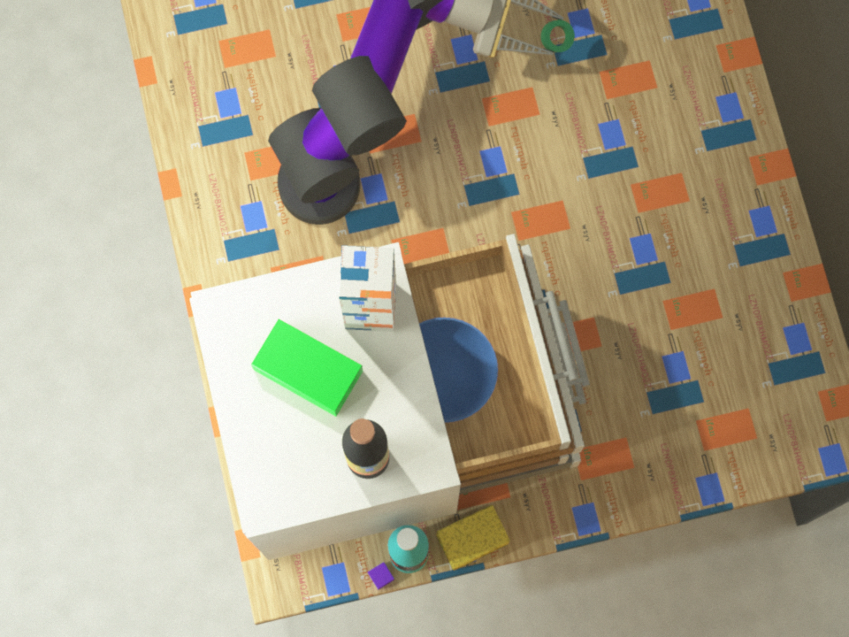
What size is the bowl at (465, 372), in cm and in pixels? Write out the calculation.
Actual size ≈ 13.7 cm
Edge pixels: (451, 318), (475, 411)
Apparent size = √((475 - 451)² + (411 - 318)²) = 96 px
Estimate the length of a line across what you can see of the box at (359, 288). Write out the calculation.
Actual size ≈ 7.3 cm
Edge pixels: (339, 287), (395, 290)
Apparent size = √((395 - 339)² + (290 - 287)²) = 56 px
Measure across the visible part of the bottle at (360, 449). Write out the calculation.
Actual size ≈ 5.7 cm
Edge pixels: (344, 452), (387, 445)
Apparent size = √((387 - 344)² + (452 - 445)²) = 44 px
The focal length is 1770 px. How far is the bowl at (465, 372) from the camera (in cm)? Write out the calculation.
Depth = focal length × actual size / apparent size = 1770 × 13.7 / 96 = 252.6 cm
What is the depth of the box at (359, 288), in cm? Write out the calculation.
Depth = focal length × actual size / apparent size = 1770 × 7.3 / 56 = 230.7 cm
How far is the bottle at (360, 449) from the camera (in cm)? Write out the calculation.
Depth = focal length × actual size / apparent size = 1770 × 5.7 / 44 = 229.3 cm
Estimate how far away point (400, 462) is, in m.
2.444
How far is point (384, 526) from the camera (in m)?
2.703
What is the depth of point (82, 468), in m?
3.480
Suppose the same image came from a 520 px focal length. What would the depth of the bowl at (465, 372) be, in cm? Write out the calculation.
Depth = focal length × actual size / apparent size = 520 × 13.7 / 96 = 74.2 cm
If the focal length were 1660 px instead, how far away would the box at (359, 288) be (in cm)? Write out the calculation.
Depth = focal length × actual size / apparent size = 1660 × 7.3 / 56 = 216.4 cm
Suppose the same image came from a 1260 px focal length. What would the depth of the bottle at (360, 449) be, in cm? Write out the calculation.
Depth = focal length × actual size / apparent size = 1260 × 5.7 / 44 = 163.2 cm
